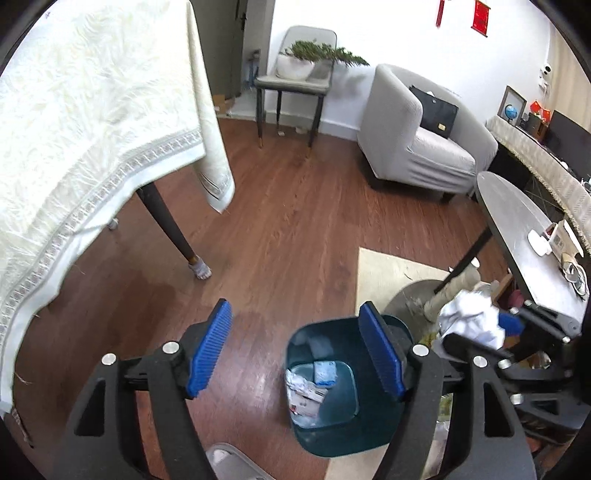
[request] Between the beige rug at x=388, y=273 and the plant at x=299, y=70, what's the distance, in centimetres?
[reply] 114.1 centimetres
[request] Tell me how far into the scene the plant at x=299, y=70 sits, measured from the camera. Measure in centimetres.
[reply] 99.3 centimetres
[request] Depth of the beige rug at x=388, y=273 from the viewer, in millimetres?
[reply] 777 millimetres
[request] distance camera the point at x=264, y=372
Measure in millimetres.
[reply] 524 millimetres
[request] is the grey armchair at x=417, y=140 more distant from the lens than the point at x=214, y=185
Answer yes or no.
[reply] Yes
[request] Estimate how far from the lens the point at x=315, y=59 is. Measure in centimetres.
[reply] 90.3 centimetres
